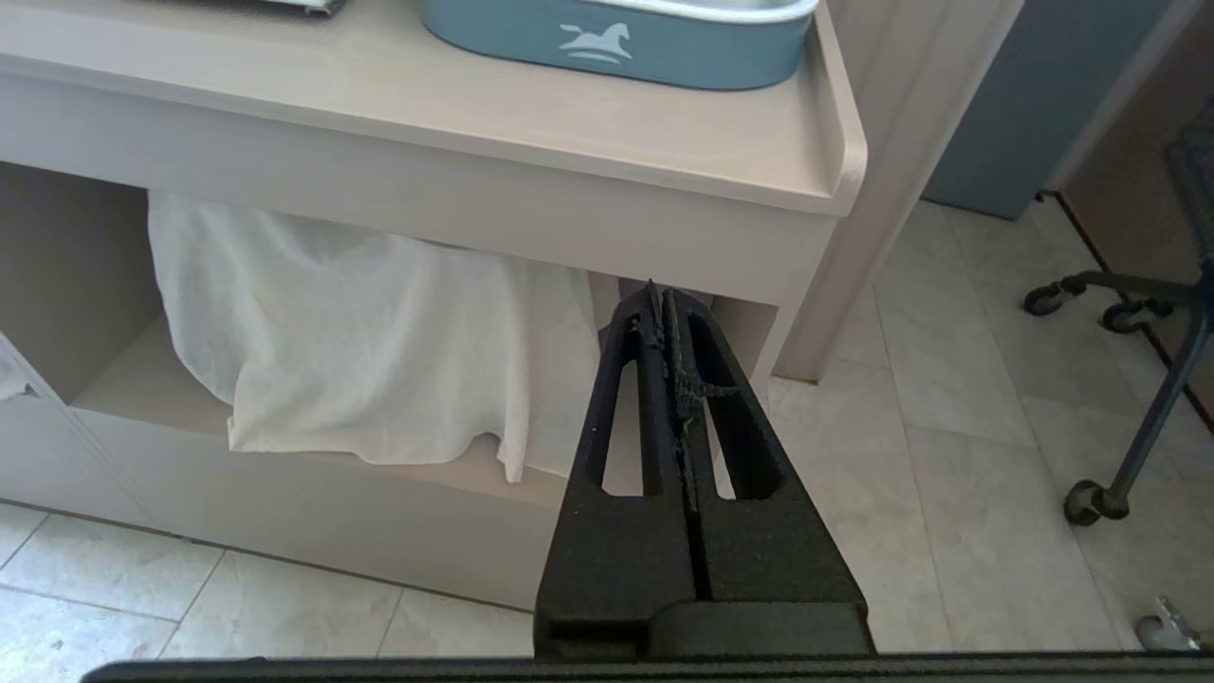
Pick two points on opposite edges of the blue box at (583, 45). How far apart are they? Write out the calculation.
Physical size ~ 27.7 cm
Edges: (455, 45), (802, 45)
Apparent size = 802 - 455 = 347 px
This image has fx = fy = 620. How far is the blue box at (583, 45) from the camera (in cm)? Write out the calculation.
Depth = focal length * physical size / apparent size = 620 * 27.7 / 347 = 49.5 cm
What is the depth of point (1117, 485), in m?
1.27
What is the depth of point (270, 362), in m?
0.76
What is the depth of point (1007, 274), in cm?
185.0
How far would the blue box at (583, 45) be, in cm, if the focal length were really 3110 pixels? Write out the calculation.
Depth = focal length * physical size / apparent size = 3110 * 27.7 / 347 = 248.3 cm
